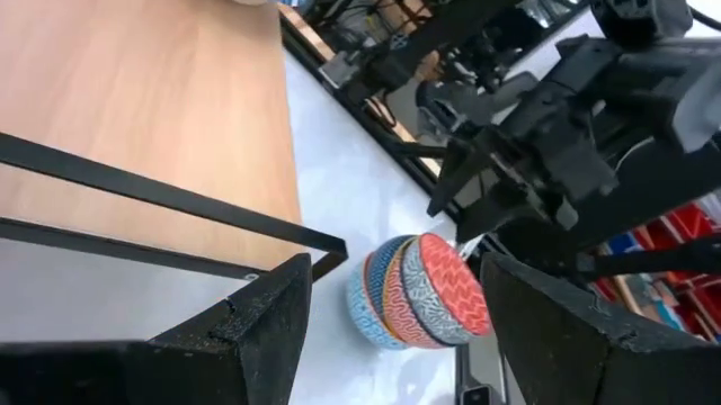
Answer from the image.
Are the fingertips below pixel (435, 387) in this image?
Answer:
no
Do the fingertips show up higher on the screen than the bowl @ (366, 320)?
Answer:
yes
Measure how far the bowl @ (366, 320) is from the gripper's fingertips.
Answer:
~12.0 in
